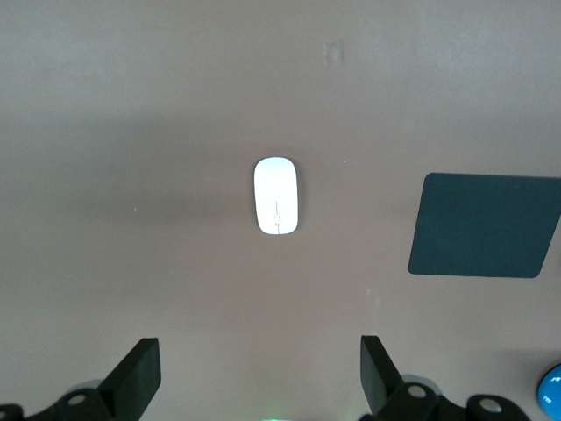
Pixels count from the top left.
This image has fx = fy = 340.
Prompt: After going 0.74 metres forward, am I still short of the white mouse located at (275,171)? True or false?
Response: False.

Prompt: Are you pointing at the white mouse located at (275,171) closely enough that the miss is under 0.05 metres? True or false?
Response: False.

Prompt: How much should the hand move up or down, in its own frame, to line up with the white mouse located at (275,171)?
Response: Up by 0.094 metres.

